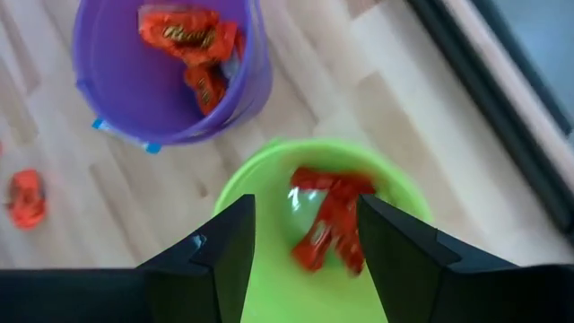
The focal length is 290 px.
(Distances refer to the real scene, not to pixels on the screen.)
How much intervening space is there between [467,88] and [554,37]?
0.081 meters

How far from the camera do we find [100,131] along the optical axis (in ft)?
1.180

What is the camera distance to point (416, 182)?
0.906 ft

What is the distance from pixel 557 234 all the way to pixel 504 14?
0.649 ft

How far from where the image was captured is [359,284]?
0.251m

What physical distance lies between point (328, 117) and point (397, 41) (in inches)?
3.80

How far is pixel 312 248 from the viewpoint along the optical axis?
10.83 inches

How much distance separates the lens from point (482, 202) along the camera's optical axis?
0.863ft

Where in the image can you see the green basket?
(243, 192)

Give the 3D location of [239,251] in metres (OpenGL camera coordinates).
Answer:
(-0.012, -0.024, -0.077)

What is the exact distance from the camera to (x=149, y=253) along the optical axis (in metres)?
0.348

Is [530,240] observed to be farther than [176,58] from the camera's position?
No

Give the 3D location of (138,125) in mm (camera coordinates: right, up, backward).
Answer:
(-118, 28, -233)

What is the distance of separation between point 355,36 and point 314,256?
0.216m

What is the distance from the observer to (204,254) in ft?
0.205

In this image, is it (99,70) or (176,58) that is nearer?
(99,70)

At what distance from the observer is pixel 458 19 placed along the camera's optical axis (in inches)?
9.95

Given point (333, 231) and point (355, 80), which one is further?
point (355, 80)
